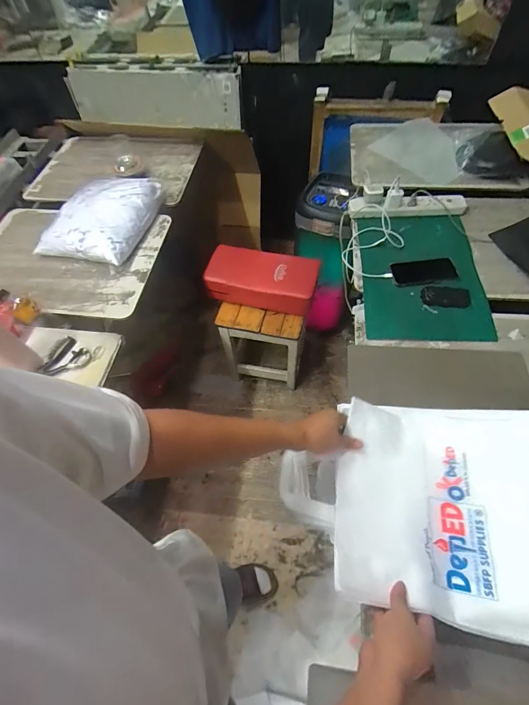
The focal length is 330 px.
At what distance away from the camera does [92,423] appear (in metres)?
0.319

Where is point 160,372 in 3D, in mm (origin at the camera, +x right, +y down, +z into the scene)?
(-514, 99, 1655)

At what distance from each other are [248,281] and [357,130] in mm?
718

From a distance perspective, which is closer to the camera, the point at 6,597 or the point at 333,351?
the point at 6,597

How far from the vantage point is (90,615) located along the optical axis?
0.724 ft

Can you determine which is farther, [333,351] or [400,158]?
[333,351]

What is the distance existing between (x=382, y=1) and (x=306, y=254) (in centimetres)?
162.6

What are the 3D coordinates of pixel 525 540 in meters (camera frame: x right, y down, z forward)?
(0.396, 0.286, 0.508)

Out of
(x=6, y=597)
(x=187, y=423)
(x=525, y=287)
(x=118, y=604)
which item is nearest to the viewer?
(x=6, y=597)

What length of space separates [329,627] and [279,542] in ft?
0.957

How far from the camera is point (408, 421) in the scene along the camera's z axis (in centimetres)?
62.8

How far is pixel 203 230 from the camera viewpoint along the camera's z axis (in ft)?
5.659

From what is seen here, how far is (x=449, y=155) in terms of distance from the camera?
4.146 feet

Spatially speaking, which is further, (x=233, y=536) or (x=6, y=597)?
(x=233, y=536)

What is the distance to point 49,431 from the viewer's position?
10.18 inches

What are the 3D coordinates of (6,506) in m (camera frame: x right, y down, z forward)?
(-0.155, 0.093, 0.202)

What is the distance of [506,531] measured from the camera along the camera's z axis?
0.520m

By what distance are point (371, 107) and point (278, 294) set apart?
0.786m

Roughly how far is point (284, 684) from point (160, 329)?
4.759 feet

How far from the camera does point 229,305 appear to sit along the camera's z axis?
1.231 metres

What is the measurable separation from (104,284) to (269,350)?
3.126 feet

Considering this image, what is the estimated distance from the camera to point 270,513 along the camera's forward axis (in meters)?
1.303

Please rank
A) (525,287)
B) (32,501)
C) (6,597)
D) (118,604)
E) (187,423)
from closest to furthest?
(6,597) < (32,501) < (118,604) < (187,423) < (525,287)
